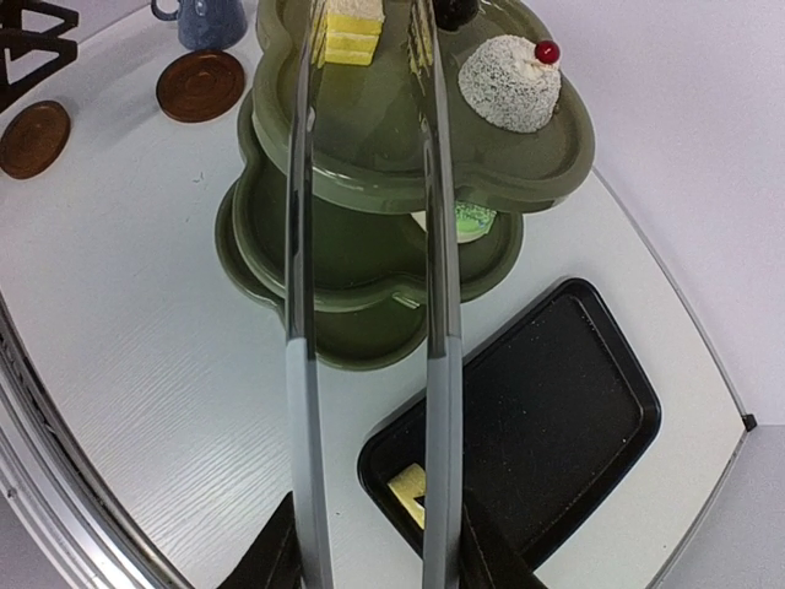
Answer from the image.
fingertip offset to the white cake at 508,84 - Right by 0.063 meters; up by 0.099 meters; forward by 0.148 meters.
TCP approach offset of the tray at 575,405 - 0.283 meters.
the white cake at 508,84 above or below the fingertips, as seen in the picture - Above.
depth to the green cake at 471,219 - 0.281 meters.
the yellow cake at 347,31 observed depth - 0.173 meters.
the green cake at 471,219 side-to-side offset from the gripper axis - Right by 0.063 meters.
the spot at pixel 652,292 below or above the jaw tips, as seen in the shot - Above.
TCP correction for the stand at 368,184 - Left by 0.004 meters; up by 0.055 meters.
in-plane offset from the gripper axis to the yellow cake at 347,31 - Left by 0.015 meters; up by 0.123 meters.
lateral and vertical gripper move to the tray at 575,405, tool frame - Right by 0.230 meters; down by 0.229 meters.
